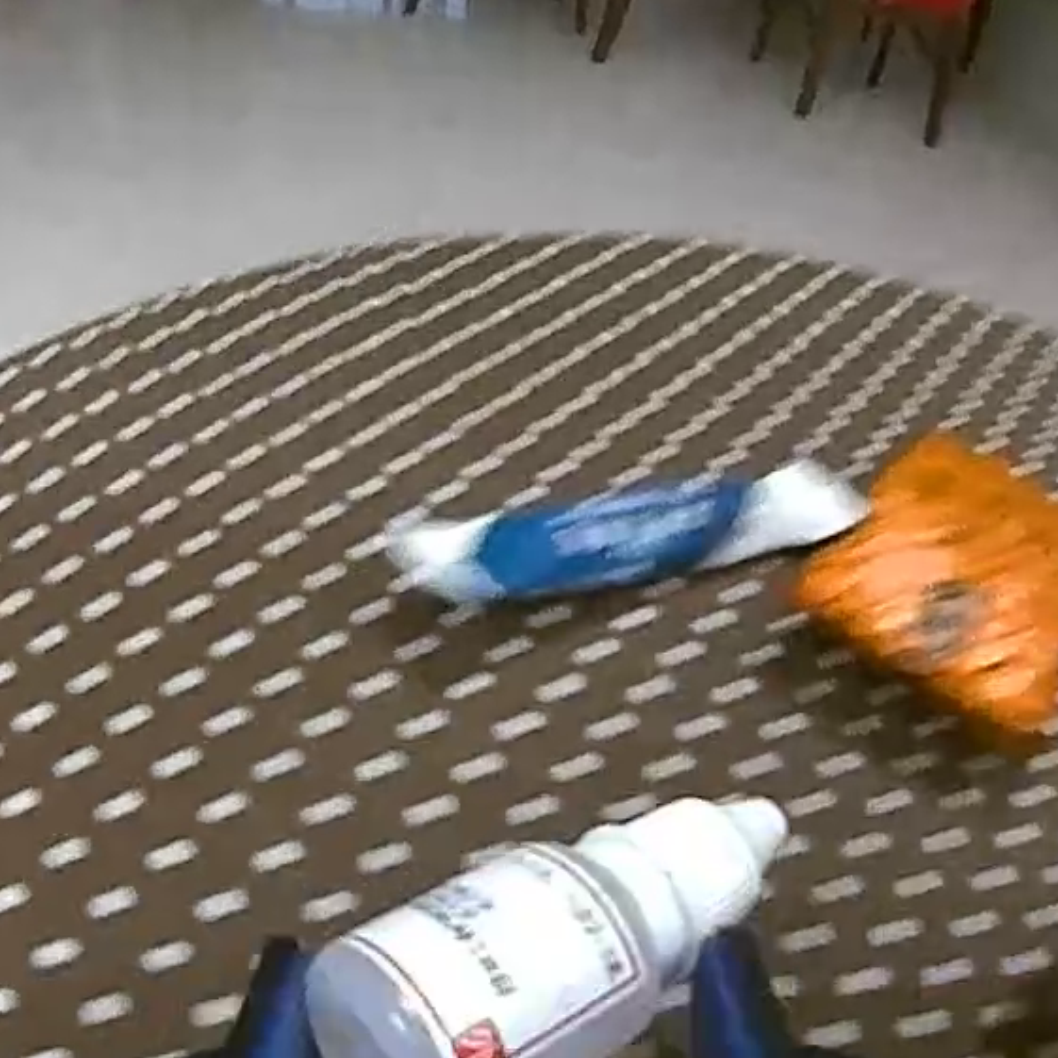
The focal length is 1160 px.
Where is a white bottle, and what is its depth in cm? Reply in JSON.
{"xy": [515, 977], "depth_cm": 11.5}
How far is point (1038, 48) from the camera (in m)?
3.040
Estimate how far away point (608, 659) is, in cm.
20.4
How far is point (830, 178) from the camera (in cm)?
239.5
